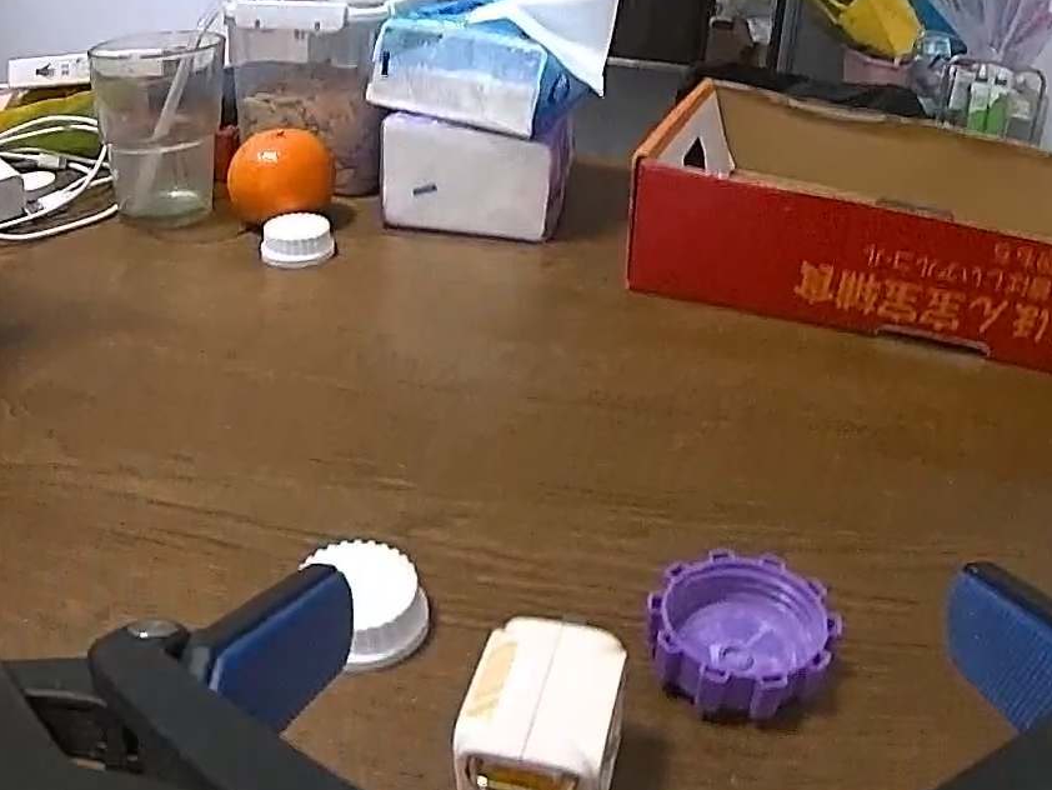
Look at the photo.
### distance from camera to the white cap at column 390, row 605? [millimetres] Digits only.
252

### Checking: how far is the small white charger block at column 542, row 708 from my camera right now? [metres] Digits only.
0.195

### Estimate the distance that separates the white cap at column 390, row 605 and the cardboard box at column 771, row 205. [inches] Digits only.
10.9

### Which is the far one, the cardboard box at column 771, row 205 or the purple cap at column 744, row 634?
cardboard box

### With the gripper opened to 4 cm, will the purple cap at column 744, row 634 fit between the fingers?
no

